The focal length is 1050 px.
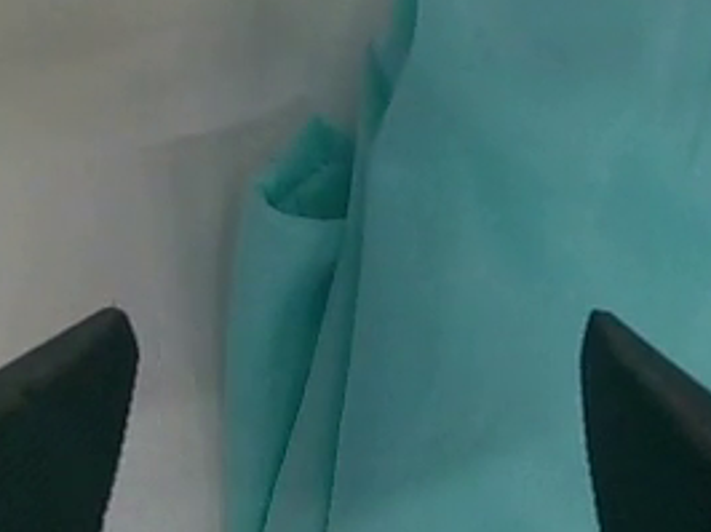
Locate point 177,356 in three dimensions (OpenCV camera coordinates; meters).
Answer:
(-0.037, 0.019, 0.221)

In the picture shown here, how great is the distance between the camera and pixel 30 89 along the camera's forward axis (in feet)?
0.654

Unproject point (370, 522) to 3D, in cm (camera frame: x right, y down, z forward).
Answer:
(0.3, 5.1, 21.3)

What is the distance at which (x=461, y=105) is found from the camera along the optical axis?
0.661 feet

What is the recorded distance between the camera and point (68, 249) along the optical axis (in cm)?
20.8

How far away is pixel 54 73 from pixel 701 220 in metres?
0.140

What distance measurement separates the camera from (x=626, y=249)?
0.732ft

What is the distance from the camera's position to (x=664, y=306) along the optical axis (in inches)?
9.04

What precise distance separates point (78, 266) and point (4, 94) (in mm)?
36

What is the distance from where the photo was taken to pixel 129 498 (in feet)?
0.729

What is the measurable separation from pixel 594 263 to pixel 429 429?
4.9 centimetres

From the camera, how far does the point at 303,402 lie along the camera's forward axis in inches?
8.57

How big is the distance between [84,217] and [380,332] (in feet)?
0.205

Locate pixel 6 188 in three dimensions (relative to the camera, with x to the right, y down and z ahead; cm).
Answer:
(-6.6, -1.5, 20.1)

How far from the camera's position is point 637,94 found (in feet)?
0.714

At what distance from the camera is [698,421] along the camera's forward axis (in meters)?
0.101

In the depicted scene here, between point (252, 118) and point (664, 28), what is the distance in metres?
0.089

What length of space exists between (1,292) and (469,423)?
96 millimetres
